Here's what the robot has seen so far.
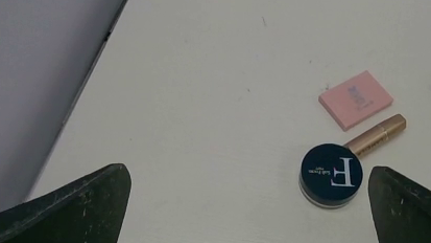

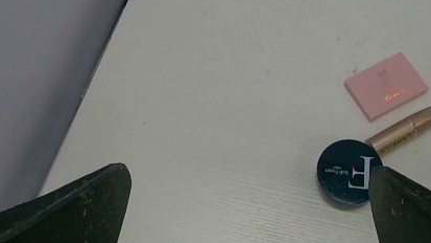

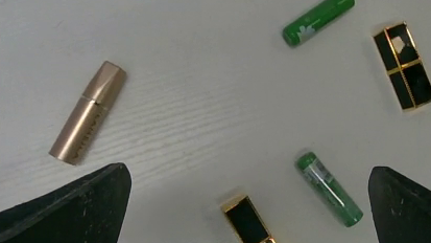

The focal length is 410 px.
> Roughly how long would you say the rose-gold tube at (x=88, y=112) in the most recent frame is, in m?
The actual length of the rose-gold tube at (x=88, y=112) in the most recent frame is close to 0.079m.
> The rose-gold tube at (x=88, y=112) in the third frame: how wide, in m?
Width-wise, the rose-gold tube at (x=88, y=112) in the third frame comes in at 0.022m.
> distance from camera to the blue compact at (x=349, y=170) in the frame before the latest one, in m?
The range from the camera to the blue compact at (x=349, y=170) in the frame before the latest one is 0.383m.
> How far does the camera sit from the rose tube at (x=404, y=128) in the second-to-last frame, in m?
From the lens, the rose tube at (x=404, y=128) in the second-to-last frame is about 0.403m away.
